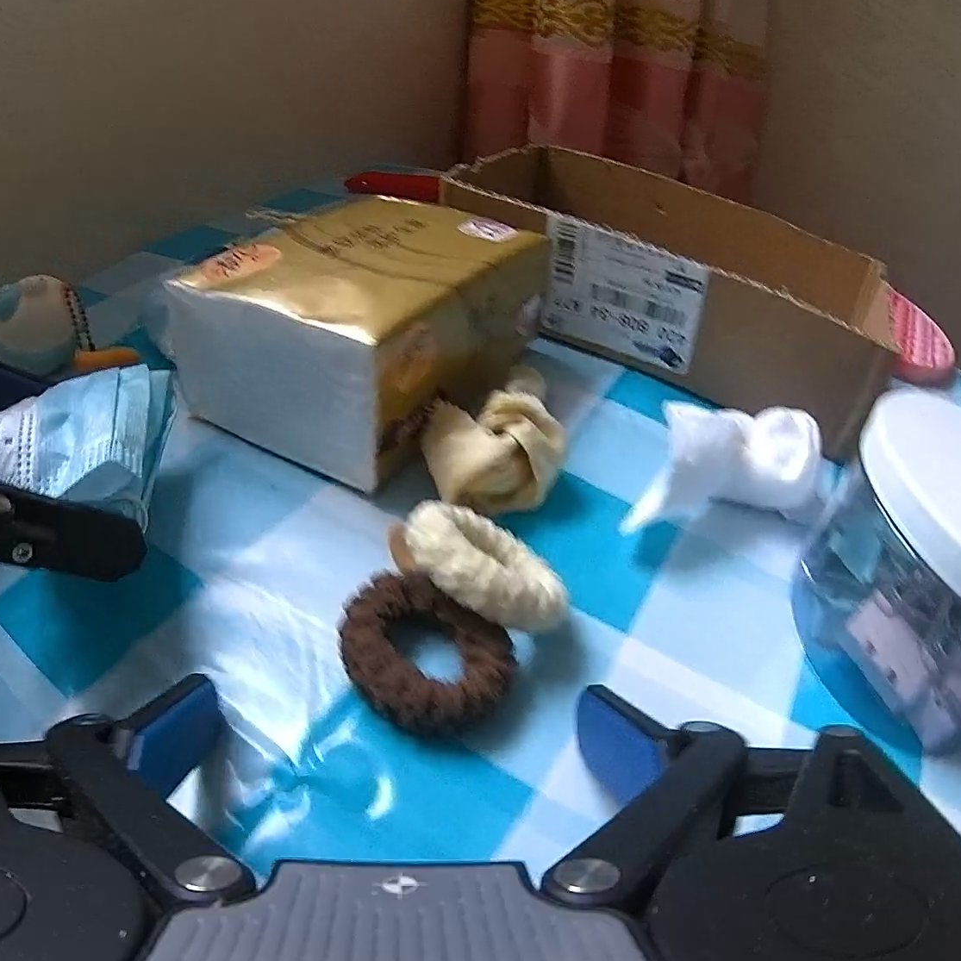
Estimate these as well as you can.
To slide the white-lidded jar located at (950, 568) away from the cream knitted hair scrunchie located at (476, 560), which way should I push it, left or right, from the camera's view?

right

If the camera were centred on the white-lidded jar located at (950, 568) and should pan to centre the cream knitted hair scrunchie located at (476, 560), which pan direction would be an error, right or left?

right

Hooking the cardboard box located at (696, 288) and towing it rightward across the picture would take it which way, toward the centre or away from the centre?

away from the centre

